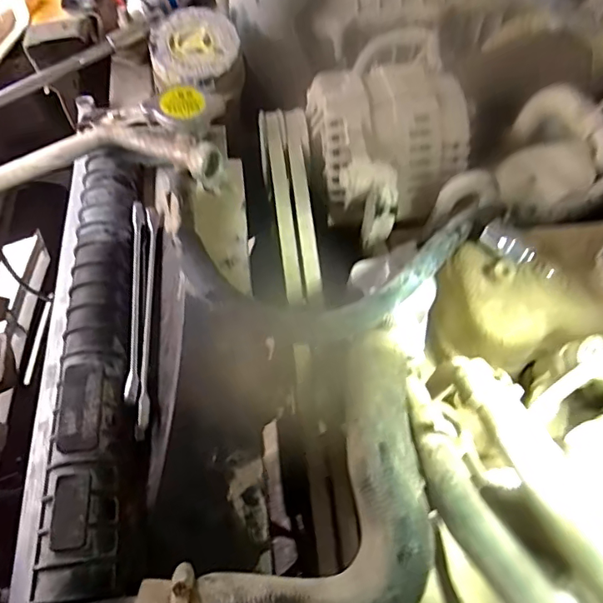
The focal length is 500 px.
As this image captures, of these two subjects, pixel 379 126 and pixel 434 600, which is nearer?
pixel 434 600

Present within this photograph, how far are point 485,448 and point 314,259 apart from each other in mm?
198

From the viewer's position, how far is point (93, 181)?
396 millimetres

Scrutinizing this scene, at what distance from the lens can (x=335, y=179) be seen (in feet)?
1.405

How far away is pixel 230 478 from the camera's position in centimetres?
30.0

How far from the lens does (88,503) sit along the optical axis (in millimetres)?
283

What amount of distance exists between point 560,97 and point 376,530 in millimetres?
412

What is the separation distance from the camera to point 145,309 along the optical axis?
354 mm

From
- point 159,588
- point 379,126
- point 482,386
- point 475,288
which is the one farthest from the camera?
point 379,126

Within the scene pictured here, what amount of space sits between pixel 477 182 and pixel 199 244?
229 millimetres

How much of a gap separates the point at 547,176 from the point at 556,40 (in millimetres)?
167

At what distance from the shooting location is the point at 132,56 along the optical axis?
20.84 inches

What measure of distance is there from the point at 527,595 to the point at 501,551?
2.3 cm

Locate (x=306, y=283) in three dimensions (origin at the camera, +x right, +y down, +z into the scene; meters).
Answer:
(0.004, -0.014, 0.401)

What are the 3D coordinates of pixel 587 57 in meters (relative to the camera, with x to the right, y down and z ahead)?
(0.278, -0.238, 0.488)

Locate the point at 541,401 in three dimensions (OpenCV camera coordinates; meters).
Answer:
(0.155, 0.064, 0.324)

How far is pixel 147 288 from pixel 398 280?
0.180 meters

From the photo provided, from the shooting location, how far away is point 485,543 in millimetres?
269

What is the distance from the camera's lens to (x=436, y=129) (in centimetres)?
42.6

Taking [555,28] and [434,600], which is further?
[555,28]

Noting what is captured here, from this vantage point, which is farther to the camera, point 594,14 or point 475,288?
point 594,14

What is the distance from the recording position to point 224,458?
300 mm

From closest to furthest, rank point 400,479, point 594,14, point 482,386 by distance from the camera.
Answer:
1. point 400,479
2. point 482,386
3. point 594,14
